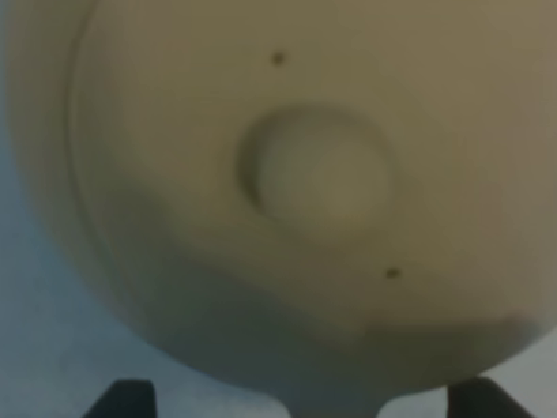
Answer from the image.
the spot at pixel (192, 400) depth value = 0.181 m
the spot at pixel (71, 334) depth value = 0.180 m
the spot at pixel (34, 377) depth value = 0.186 m
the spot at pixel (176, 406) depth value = 0.182 m
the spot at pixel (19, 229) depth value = 0.173 m
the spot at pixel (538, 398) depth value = 0.176 m
